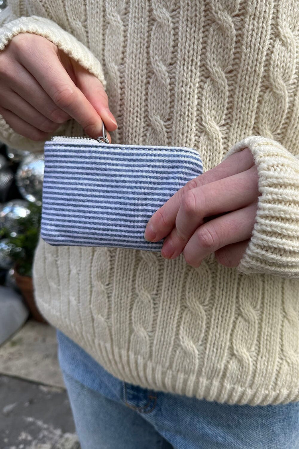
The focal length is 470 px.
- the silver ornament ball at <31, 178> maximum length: 9.0 centimeters
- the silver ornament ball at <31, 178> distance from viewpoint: 87.8 centimeters
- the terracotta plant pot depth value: 94.9 centimeters
